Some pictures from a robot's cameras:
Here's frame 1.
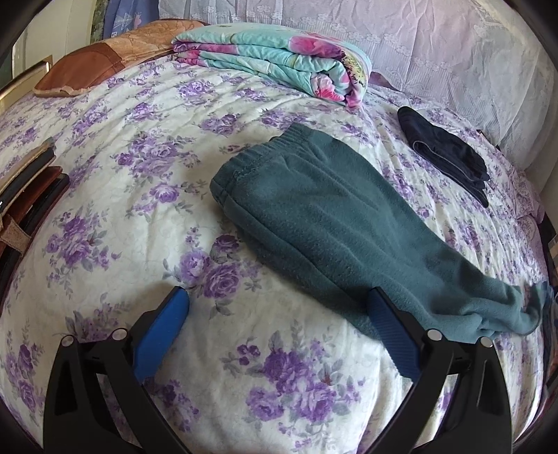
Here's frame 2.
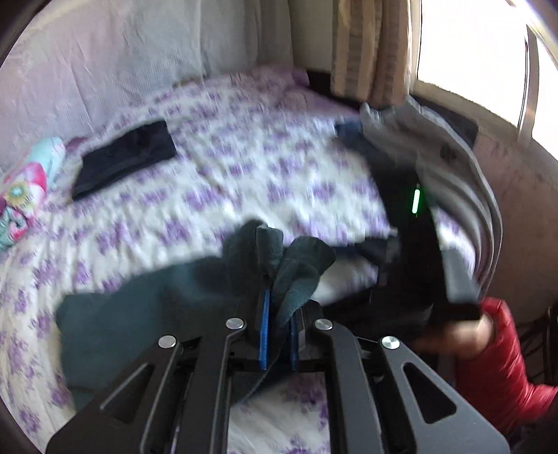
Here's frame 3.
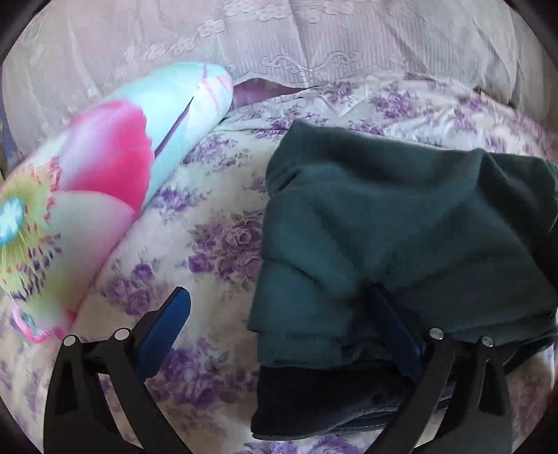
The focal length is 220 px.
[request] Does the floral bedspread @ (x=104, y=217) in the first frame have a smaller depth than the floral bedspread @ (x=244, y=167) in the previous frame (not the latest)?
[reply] Yes
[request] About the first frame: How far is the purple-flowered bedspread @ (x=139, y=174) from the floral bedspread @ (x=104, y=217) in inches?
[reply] 1.8
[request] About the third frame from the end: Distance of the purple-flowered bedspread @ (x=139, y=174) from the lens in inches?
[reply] 5.4
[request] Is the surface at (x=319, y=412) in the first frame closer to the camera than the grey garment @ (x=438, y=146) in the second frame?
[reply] Yes
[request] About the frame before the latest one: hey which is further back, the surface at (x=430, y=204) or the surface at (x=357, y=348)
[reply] surface at (x=430, y=204)
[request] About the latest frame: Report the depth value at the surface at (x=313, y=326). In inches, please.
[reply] 3.5
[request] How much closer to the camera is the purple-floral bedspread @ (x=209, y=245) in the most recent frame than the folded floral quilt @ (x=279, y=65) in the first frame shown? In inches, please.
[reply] 6.8
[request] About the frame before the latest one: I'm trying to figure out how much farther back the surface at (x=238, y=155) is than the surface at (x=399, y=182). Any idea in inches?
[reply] 13.0
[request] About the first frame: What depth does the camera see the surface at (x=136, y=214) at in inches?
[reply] 4.6
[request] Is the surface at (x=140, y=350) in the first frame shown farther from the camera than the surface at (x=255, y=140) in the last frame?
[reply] No
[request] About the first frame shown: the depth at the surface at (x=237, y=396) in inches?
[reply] 2.8
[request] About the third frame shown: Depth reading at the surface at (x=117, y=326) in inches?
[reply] 4.0
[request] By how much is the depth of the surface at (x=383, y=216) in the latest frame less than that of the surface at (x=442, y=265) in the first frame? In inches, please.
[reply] 2.2
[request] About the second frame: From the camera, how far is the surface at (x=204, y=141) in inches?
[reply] 18.9
